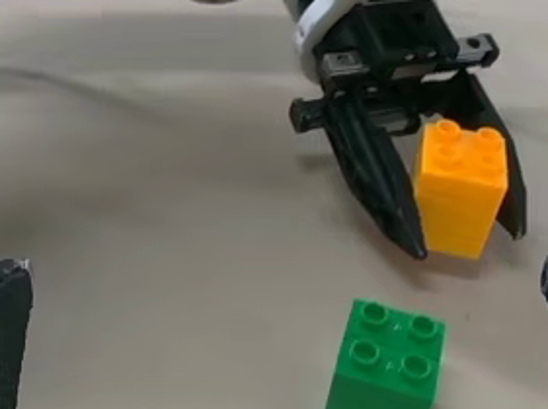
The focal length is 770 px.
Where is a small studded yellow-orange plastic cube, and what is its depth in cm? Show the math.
Location: (463, 164)
Opposite edges: (446, 254), (470, 131)
Apparent size = √((470 - 446)² + (254 - 131)²) = 125 px
Actual size ≈ 4.9 cm
Depth = focal length · actual size / apparent size = 770 · 4.9 / 125 = 30.2 cm
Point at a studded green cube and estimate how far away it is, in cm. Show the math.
Location: (385, 384)
Opposite edges: (337, 368), (433, 393)
Apparent size = √((433 - 337)² + (393 - 368)²) = 99 px
Actual size ≈ 2.9 cm
Depth = focal length · actual size / apparent size = 770 · 2.9 / 99 = 22.6 cm
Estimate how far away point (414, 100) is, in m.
0.337
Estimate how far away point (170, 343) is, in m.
0.279
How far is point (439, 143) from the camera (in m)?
0.299
